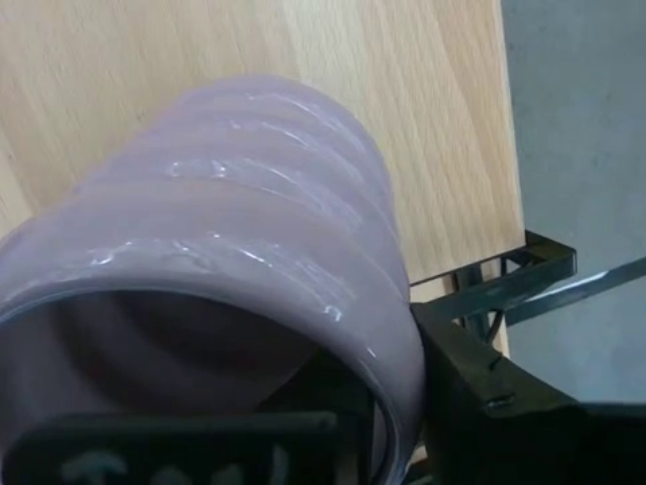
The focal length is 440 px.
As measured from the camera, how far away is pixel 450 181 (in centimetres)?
19.6

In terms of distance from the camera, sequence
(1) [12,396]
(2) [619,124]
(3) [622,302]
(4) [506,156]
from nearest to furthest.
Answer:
(1) [12,396]
(4) [506,156]
(2) [619,124]
(3) [622,302]

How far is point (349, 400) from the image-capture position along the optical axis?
0.06 m

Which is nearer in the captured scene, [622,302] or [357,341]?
[357,341]

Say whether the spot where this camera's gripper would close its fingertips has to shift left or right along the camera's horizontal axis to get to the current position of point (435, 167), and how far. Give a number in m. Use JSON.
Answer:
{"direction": "right", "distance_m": 0.034}

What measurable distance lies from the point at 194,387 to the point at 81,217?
68mm

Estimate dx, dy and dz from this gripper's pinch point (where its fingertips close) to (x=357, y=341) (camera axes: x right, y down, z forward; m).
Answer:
(-0.010, -0.003, -0.037)

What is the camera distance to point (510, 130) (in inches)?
7.78

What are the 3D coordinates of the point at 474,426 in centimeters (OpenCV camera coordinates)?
(2.2, 2.7, 6.2)

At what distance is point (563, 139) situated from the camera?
133.0cm

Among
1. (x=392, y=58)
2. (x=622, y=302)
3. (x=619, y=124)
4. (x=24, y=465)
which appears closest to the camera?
(x=24, y=465)

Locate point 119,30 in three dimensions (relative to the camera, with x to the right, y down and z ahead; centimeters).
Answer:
(-7.1, -7.4, 15.6)

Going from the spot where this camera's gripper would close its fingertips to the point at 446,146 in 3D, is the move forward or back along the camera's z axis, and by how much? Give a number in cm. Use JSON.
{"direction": "forward", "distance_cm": 8.3}

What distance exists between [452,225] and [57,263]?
0.17 m

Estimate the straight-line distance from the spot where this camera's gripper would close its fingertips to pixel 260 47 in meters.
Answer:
0.12

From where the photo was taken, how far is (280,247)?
0.07 m

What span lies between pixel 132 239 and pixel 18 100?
12.6cm

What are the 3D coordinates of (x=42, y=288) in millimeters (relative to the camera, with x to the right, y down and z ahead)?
(-44, 7, 70)

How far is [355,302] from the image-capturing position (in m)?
0.07

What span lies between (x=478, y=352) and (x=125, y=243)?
61 millimetres

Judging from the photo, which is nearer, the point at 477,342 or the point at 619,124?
the point at 477,342

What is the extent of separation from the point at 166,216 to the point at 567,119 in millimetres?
1516

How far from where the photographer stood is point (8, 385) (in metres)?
0.09

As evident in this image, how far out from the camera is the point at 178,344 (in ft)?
0.42

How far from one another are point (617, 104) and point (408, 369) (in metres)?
1.63

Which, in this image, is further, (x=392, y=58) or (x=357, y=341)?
(x=392, y=58)

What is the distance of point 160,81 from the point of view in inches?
6.40
